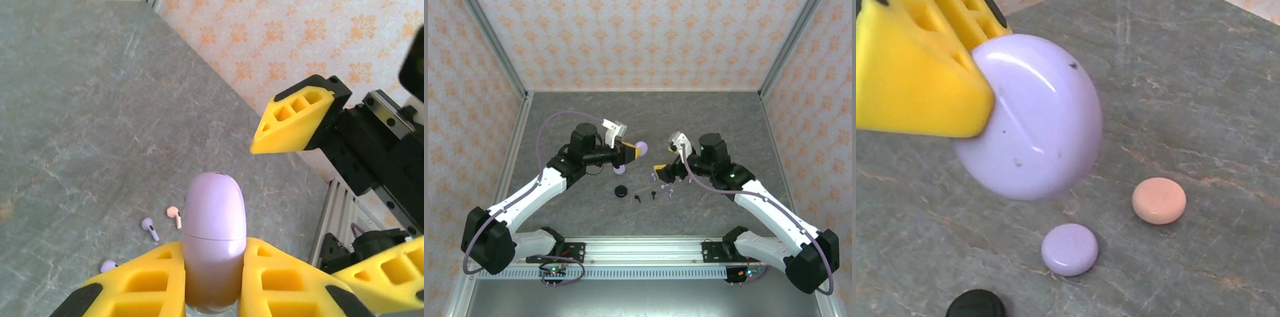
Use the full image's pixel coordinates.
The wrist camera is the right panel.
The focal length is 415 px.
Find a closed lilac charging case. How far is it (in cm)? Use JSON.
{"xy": [1036, 114], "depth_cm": 11.4}
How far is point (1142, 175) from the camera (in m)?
0.42
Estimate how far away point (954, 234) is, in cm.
40.2
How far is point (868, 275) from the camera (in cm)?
38.3
